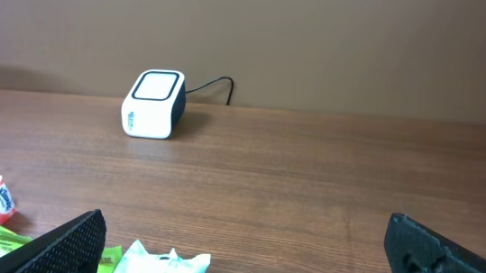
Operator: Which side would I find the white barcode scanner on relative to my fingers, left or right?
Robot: Left
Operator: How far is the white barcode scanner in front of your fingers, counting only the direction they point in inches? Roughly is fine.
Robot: 15 in
